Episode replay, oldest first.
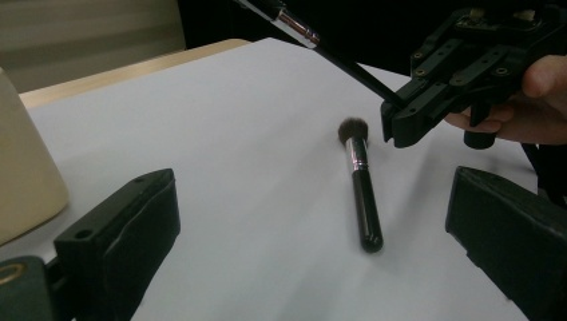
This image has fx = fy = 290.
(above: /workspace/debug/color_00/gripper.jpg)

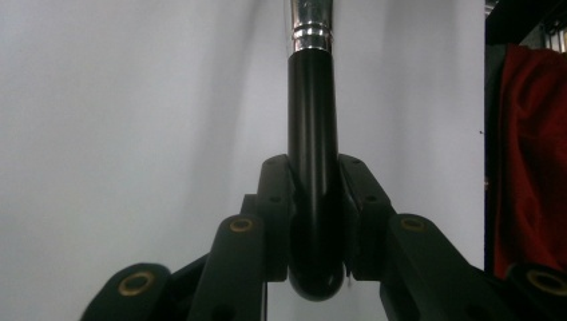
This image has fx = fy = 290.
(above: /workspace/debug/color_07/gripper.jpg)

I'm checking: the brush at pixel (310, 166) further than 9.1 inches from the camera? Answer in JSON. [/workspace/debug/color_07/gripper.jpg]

{"answer": false}

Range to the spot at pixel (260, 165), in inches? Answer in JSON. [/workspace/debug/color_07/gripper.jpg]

{"answer_in": 6.1}

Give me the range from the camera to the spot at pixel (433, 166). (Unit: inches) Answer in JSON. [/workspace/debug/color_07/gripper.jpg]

{"answer_in": 6.6}

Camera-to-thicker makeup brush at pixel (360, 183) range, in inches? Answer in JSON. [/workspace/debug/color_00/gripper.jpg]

{"answer_in": 9.9}

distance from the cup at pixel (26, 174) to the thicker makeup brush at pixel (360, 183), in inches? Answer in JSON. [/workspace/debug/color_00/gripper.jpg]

{"answer_in": 9.5}

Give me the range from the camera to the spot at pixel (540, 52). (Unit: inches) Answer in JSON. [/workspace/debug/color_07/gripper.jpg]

{"answer_in": 12.2}

